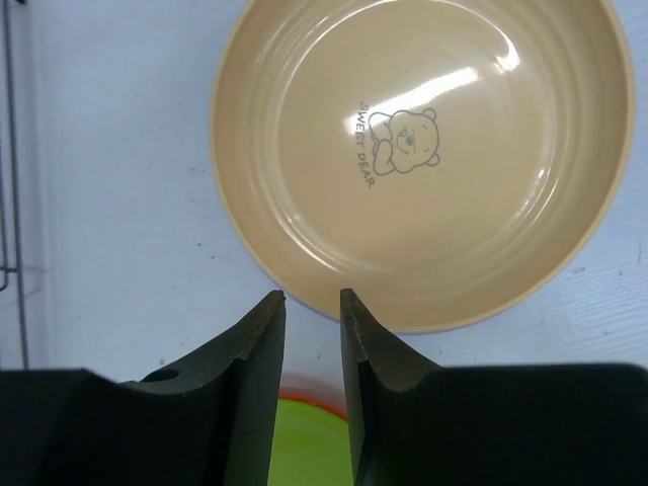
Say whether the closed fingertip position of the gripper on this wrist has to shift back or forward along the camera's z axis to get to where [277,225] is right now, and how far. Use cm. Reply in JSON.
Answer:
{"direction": "forward", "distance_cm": 8.3}

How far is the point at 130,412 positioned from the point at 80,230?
0.30 meters

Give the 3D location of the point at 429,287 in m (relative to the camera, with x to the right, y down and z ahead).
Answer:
(0.057, 0.023, 0.222)

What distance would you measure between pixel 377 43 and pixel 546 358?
0.668ft

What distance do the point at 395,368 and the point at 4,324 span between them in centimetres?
37.1

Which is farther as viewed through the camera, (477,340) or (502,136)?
(477,340)

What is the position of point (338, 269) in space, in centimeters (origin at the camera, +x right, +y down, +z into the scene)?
(0.7, 1.4, 23.6)

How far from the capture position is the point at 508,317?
0.763ft

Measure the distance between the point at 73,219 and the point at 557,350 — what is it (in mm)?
334

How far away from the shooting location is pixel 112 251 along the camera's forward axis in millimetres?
287

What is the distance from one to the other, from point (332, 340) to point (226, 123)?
0.15 meters

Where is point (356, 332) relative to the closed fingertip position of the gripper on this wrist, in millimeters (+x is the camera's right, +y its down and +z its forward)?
(13, 2, -50)

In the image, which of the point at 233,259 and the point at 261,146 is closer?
the point at 261,146

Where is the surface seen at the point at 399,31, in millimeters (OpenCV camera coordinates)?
(39, -115, 213)

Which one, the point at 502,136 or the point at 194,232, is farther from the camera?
the point at 194,232

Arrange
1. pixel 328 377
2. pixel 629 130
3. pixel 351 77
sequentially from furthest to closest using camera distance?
pixel 328 377 > pixel 351 77 > pixel 629 130

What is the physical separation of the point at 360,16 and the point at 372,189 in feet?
0.30

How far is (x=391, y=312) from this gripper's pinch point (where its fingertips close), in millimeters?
83

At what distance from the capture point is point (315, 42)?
0.22 meters

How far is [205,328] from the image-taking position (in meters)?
0.28

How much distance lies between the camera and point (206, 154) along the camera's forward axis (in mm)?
259

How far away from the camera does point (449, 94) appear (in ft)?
0.70

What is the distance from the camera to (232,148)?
0.742ft

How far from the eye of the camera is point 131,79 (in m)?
0.26

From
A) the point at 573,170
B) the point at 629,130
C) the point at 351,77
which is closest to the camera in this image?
the point at 629,130

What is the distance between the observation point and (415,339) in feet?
0.81

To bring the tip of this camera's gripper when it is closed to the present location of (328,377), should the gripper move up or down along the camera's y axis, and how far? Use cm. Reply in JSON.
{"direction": "down", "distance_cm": 6.8}
